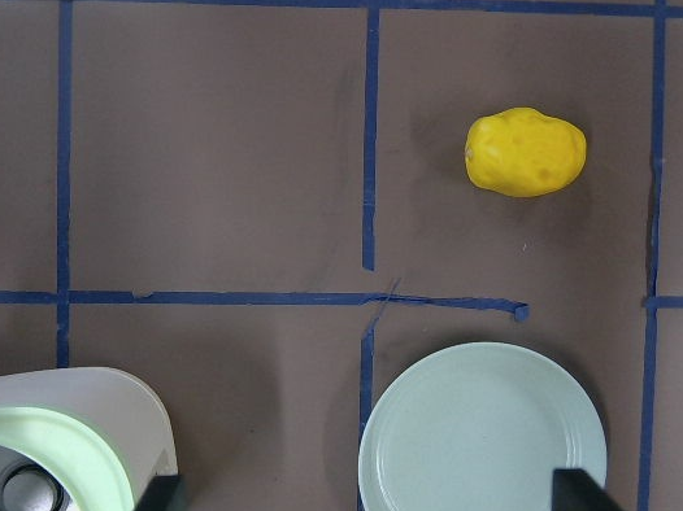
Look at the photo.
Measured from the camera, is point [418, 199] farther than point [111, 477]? yes
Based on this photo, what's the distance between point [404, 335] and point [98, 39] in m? Approximately 0.341 m.
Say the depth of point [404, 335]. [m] It's 0.495 m away.
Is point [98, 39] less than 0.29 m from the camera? no
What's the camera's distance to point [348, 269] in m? It's roughly 0.490 m from the lens.
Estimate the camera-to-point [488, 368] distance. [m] About 0.487 m.
